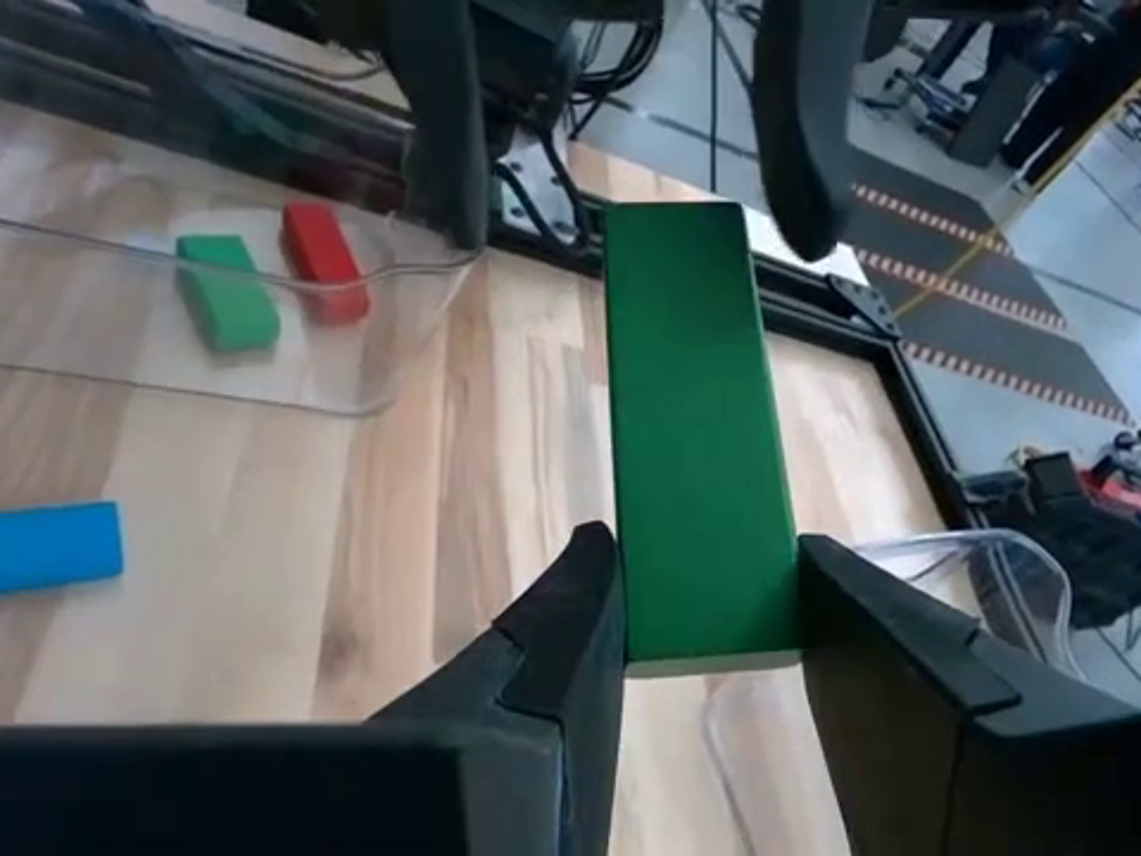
Operator: Of the statements the green block at x=704, y=500 is nearer or the small red block at x=319, y=250 is nearer, regarding closeness to the lens, which one is an error? Return JSON.
Robot: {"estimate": "the small red block is nearer"}
Operator: If the image were flipped top-to-bottom, would the small red block at x=319, y=250 lie to the right or left of the green block at x=704, y=500? Return JSON.
Robot: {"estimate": "left"}
Operator: As the camera sees it, on which side, left or right, is the green block at x=704, y=500 free to be touched without a sideways swipe also catching the small red block at x=319, y=250? Return JSON.
Robot: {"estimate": "right"}
Operator: If this image were a map with north pointing down, which of the small red block at x=319, y=250 or the green block at x=704, y=500 would lie further north? Return JSON.
Robot: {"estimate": "the green block"}
